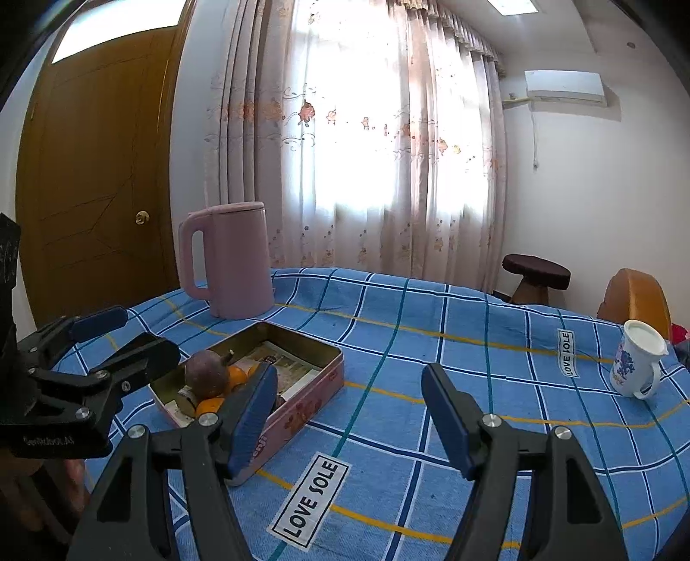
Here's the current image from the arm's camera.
[request] Find the depth of the surface at (398, 403). I need it in centimeters. Round it.
[reply] approximately 29 cm
[request] Camera distance of the surface at (136, 204) in centimeters? Round it.
[reply] approximately 77 cm
[request] Depth reading at the surface at (386, 185) in centimeters? Round it.
[reply] approximately 137 cm
[request] I'd like the distance from the camera to the surface at (476, 174). I need it in centimeters. Round it.
[reply] approximately 179 cm
